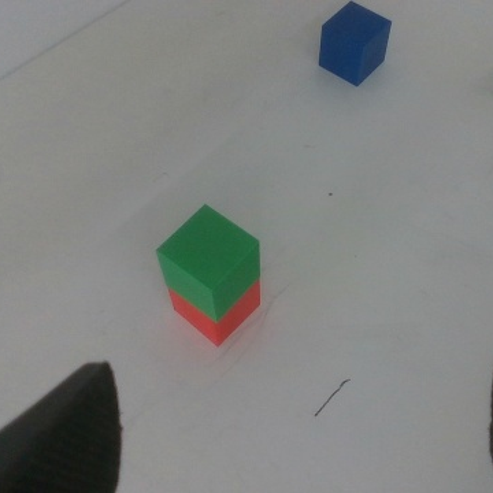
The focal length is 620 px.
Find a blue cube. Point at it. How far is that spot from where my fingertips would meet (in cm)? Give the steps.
Where the fingertips would meet: at (315, 398), depth ≈ 11.9 cm
Blue cube: at (354, 39), depth ≈ 61.3 cm
Ahead = object depth − fingertip depth = 61.3 − 11.9 = 49.4 cm
Right of the fingertips ≈ 5.4 cm
Down from the fingertips ≈ -23.7 cm
Distance = √(ahead² + right² + down²) = √(49.4² + 5.4² + (-23.7)²) = 55.1 cm
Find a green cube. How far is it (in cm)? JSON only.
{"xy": [208, 254], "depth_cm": 41.8}
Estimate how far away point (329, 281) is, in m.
0.529
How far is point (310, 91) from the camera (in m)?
0.655
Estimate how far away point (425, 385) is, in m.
0.479
